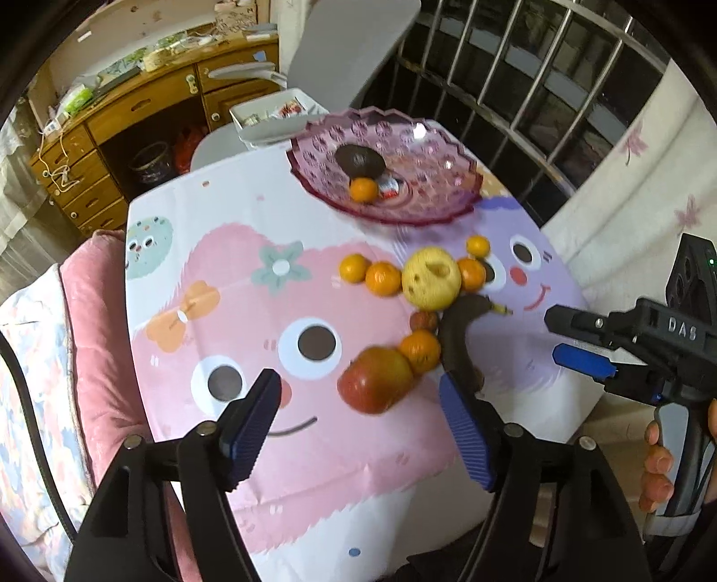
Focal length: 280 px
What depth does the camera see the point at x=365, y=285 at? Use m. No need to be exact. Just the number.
0.33
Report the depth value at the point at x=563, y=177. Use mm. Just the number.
413
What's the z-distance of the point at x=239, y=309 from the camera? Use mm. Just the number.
298
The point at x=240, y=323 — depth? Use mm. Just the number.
291
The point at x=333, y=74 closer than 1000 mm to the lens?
yes
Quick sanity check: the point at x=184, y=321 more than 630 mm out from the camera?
no
